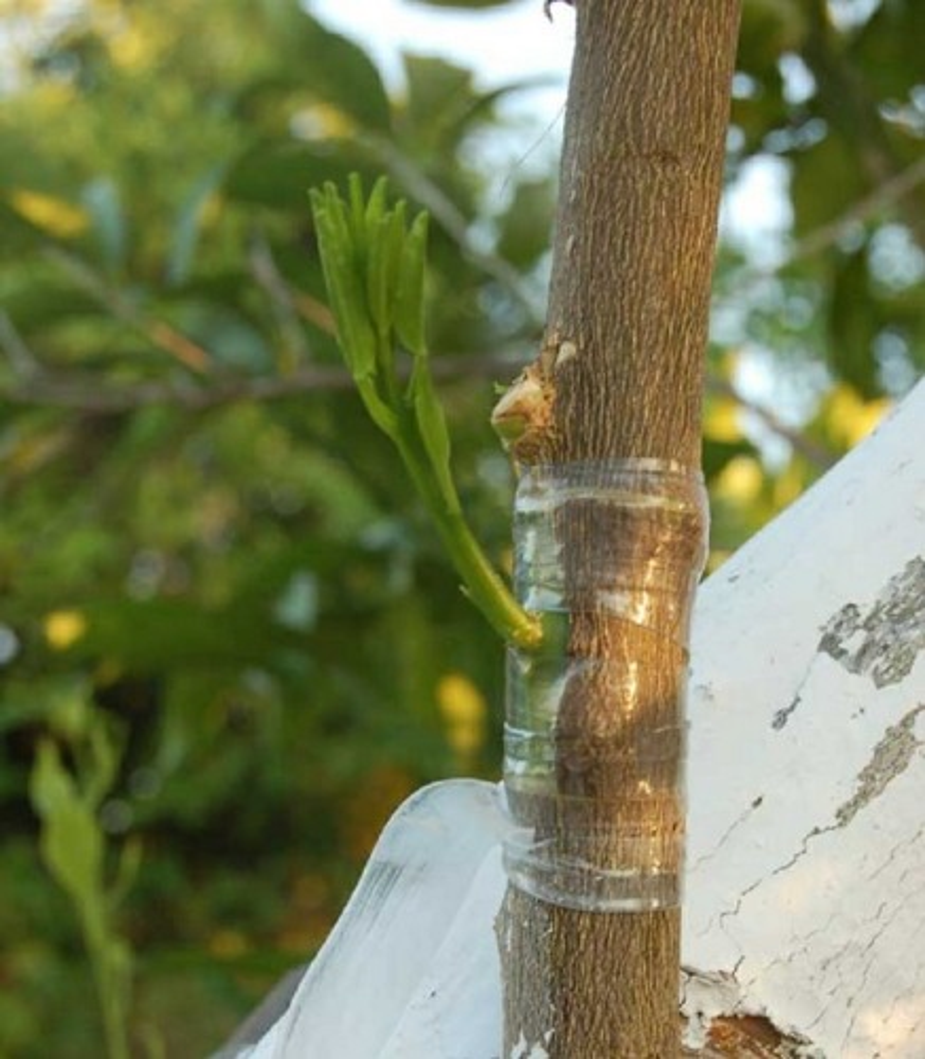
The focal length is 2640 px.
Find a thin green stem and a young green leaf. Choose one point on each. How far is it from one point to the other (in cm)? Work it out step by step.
Thin green stem: pixel (470, 558), depth ≈ 31.6 cm
Young green leaf: pixel (432, 431), depth ≈ 31.5 cm
Gap across the image ≈ 1.6 cm
Depth gap = 31.6 − 31.5 = 0.1 cm
Straight-line distance = √(gap across the image² + depth gap²) = √(1.6² + 0.1²) = 1.6 cm
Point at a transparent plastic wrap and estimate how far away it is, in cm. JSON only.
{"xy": [602, 685], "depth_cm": 33.0}
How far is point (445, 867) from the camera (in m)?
0.40
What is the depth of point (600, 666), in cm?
33.0
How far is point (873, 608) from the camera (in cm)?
38.0
